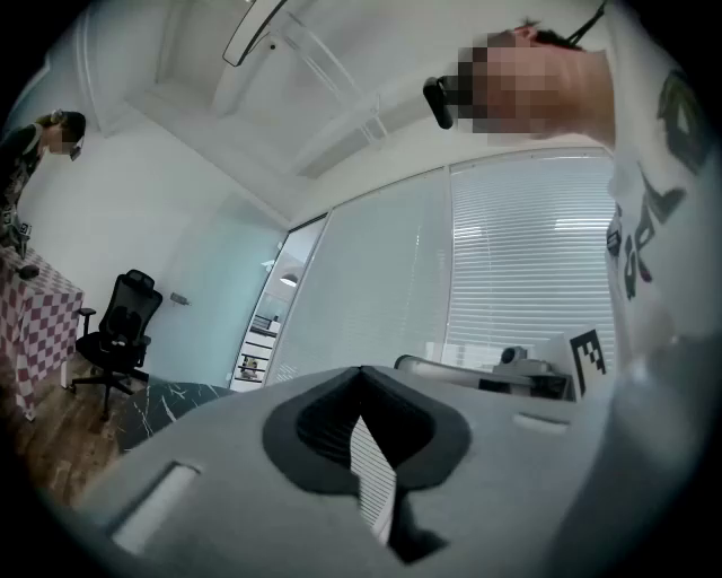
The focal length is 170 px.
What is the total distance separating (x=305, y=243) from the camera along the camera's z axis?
2.310 m

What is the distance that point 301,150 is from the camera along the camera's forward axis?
6.812 ft

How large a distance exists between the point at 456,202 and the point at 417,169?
51.2 centimetres

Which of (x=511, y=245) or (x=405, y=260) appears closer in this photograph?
(x=511, y=245)

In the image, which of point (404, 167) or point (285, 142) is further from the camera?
point (285, 142)

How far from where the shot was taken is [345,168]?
2008 millimetres

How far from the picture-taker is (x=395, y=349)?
27.43 inches

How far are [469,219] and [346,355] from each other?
91.4cm

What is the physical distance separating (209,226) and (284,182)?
1.351 m

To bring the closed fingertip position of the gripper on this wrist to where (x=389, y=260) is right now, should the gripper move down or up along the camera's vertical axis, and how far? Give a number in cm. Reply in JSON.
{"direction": "up", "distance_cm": 19.8}

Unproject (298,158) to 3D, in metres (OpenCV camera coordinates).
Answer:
(-0.974, -2.001, 2.210)

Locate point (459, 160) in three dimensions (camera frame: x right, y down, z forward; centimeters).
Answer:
(66.0, -83.9, 89.0)

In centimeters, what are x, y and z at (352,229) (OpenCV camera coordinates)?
(-6.3, -43.5, 126.4)

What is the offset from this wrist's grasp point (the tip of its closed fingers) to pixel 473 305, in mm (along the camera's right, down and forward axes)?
(424, 19, 473)

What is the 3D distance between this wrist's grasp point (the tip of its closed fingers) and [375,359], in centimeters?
68.4

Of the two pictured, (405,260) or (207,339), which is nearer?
(405,260)

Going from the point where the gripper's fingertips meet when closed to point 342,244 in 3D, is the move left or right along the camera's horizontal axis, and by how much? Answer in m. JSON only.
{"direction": "left", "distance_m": 0.147}

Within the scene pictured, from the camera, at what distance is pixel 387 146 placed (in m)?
1.601

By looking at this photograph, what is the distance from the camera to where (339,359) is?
84.4 cm

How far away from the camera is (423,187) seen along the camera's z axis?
1.001 metres

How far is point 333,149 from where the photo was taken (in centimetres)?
208.8

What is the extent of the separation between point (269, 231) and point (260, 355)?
1744 millimetres

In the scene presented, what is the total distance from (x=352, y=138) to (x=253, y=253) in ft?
6.620

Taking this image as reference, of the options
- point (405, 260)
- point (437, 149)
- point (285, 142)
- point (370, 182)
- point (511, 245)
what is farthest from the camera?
point (285, 142)

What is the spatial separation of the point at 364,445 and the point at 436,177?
1.513 meters

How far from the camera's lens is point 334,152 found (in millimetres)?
2155

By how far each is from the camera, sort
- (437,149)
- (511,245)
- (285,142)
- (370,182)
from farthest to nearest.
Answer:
(285,142) > (370,182) > (437,149) > (511,245)
